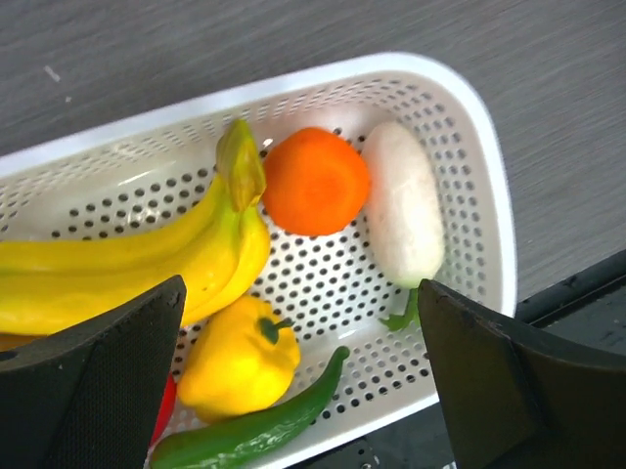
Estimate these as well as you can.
At which pixel can you see a green chili, and how far away, in centimeters?
(255, 429), 26.0 cm
Locate a yellow pepper and estimate the distance from the camera (centimeters).
(234, 358), 25.4 cm
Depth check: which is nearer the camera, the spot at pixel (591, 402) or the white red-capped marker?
can't see any white red-capped marker
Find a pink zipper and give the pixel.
pink zipper not visible
Where in the image can you see a white radish?
(404, 205)
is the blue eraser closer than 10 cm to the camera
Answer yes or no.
not in frame
